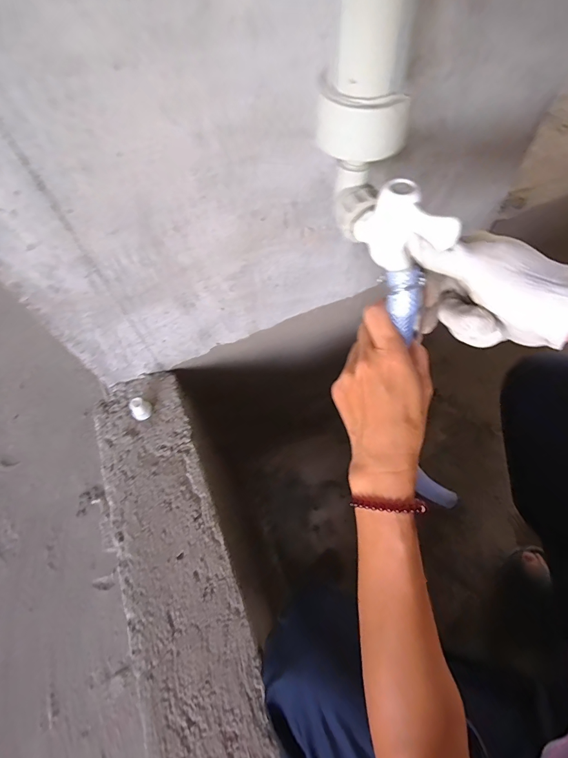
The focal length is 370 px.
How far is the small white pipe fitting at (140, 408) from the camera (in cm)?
47.8
